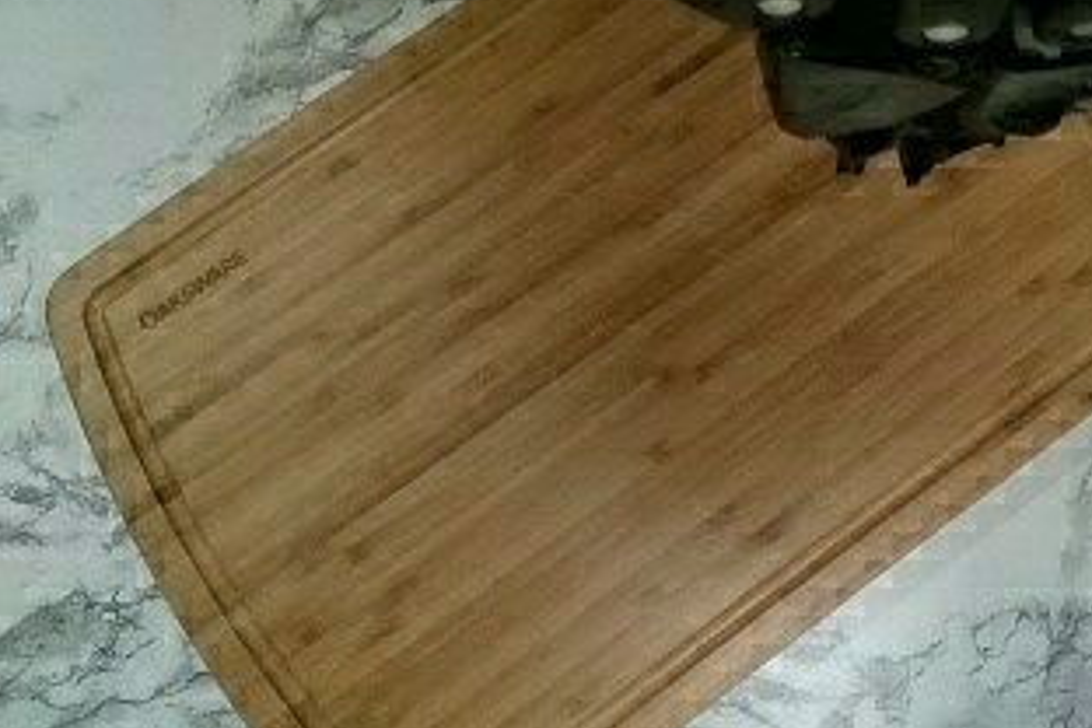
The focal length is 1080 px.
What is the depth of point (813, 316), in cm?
42.8
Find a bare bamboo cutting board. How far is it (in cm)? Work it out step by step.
Position in the image: (642, 453)
Opposite edges: (426, 28), (823, 613)
Span in the image = sqrt((823 - 426)**2 + (613 - 28)**2) = 707 px
Actual span ~ 29.3 cm
Depth = focal length * actual span / span in the image = 1080 * 29.3 / 707 = 44.8 cm
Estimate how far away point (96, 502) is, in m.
0.43
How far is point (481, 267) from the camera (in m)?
0.44
